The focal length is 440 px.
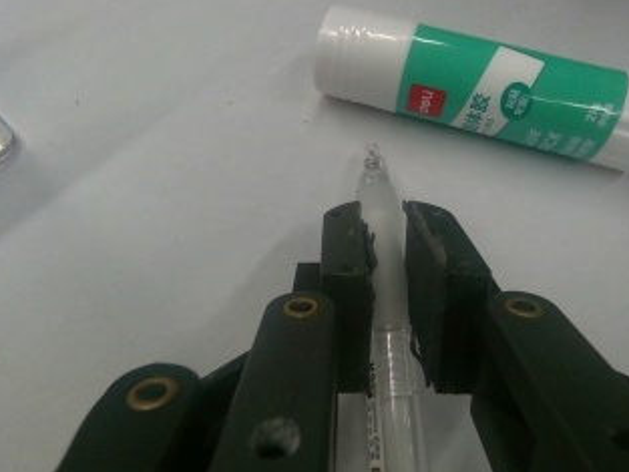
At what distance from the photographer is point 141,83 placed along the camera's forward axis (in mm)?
148

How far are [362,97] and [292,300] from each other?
0.252ft

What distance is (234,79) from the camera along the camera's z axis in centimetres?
14.7

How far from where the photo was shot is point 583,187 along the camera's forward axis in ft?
0.402

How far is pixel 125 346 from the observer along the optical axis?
0.105 m

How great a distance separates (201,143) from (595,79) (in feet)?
0.364

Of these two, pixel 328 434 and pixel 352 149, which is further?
pixel 352 149

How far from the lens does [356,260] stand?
80mm

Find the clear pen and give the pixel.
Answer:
[376,195]

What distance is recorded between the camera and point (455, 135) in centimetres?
13.3

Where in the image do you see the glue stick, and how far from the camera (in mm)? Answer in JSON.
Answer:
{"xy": [507, 89], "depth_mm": 112}

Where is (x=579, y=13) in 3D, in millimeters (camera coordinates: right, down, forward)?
(102, -86, 161)

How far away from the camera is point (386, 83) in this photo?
12.0 centimetres

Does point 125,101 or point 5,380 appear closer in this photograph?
point 5,380

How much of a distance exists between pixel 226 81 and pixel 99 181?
52mm

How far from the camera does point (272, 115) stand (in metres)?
0.139

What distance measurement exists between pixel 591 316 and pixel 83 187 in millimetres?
141

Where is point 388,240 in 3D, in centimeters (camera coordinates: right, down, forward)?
(1.7, 0.1, 9.7)

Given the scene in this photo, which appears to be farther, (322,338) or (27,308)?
(27,308)
